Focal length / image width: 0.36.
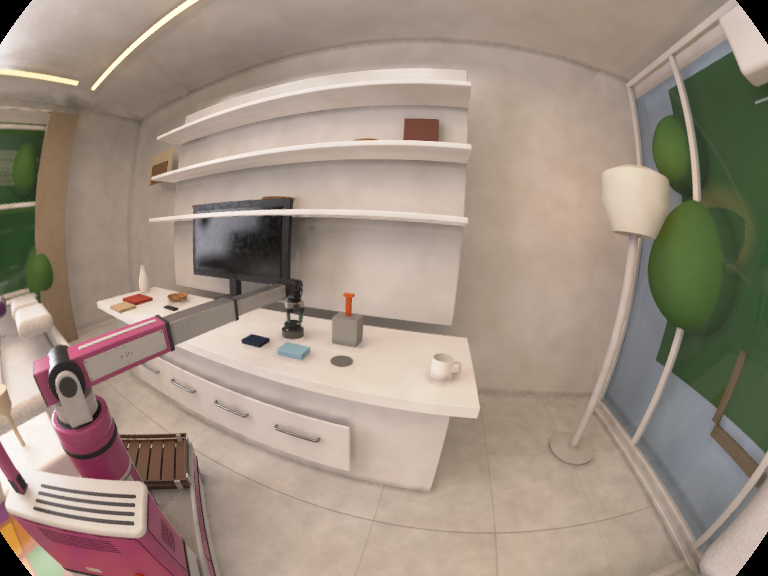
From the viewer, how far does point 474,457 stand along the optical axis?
1421mm

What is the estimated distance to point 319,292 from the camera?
1935 millimetres

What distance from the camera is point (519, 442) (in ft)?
4.980

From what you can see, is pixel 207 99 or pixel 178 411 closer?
pixel 178 411

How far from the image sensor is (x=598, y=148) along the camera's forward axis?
158.8cm

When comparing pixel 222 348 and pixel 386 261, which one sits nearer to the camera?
pixel 222 348

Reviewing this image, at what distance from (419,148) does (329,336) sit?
1.127m

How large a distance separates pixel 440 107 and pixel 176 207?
2561mm

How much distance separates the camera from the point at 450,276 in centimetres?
172.0

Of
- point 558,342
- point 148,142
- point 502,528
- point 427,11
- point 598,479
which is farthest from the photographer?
point 148,142

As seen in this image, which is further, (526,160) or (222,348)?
(526,160)

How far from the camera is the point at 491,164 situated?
1.843 m

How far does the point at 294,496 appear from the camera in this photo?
1.064m

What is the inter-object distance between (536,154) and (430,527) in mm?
2522

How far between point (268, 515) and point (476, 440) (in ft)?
4.447

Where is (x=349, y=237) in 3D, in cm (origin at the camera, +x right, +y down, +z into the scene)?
(-23.2, -33.9, 181.1)

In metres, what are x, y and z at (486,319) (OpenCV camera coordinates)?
(0.819, 0.252, 2.079)

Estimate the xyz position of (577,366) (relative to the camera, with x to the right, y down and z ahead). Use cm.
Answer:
(173.9, 70.6, 196.8)

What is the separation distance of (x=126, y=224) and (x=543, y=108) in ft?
17.809

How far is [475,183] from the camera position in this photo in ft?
6.236

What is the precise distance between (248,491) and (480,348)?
6.386 ft

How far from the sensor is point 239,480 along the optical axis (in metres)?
1.079

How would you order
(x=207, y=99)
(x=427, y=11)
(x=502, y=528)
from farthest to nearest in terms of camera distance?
(x=207, y=99) > (x=427, y=11) > (x=502, y=528)
